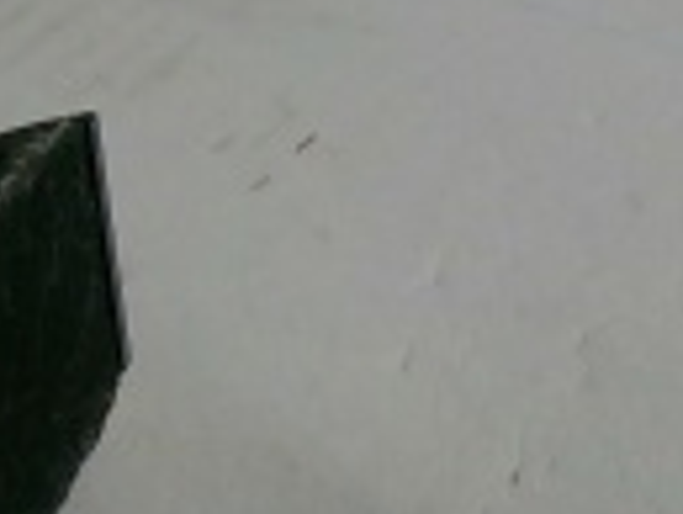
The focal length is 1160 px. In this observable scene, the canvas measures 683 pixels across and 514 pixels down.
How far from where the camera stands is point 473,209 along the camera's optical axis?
206 millimetres

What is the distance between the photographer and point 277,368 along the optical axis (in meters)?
0.186

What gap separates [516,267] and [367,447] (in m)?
0.043

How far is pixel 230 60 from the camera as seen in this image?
0.247m

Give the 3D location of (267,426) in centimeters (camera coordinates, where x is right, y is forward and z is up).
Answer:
(-1.1, 17.8, -2.6)

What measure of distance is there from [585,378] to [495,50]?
89 mm

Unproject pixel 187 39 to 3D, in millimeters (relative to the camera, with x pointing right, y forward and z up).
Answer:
(-33, 256, 48)

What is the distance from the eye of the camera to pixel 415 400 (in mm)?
177

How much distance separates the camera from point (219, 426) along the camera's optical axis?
7.05 inches

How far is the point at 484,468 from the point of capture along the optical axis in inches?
6.57

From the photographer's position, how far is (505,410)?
0.571 ft

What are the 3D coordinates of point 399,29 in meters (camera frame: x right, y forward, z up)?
(0.013, 0.249, 0.049)

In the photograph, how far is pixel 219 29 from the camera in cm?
25.7

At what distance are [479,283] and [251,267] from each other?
0.131ft

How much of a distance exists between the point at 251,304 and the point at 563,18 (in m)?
0.099

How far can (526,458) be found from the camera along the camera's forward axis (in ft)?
0.549

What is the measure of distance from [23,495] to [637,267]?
4.96 inches

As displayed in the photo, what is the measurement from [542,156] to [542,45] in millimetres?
36
